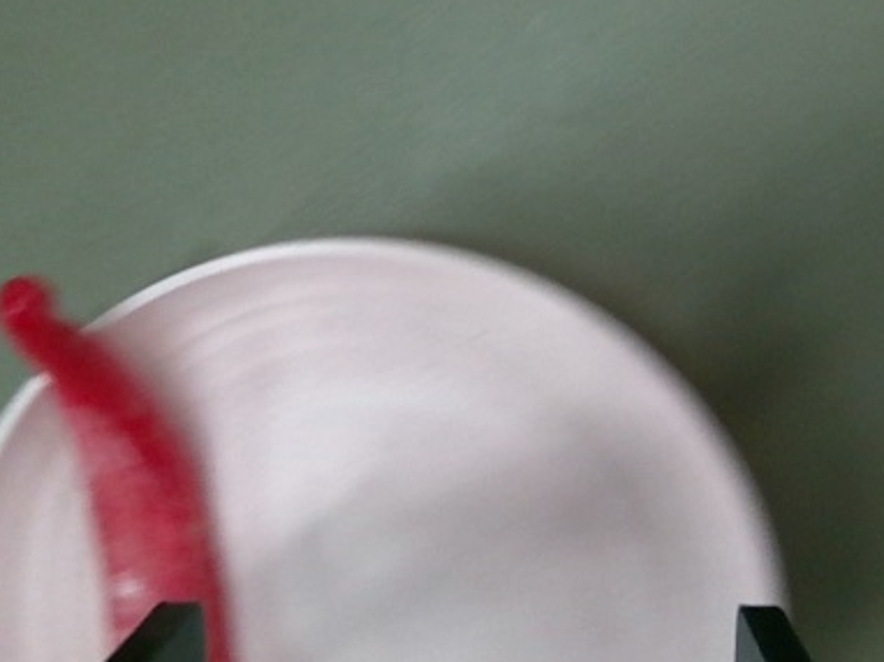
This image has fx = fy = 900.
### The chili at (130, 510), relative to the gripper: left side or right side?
left

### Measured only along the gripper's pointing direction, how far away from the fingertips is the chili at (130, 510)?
3.9 centimetres

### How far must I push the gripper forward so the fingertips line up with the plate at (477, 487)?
5.7 centimetres

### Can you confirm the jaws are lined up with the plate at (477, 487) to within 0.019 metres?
yes

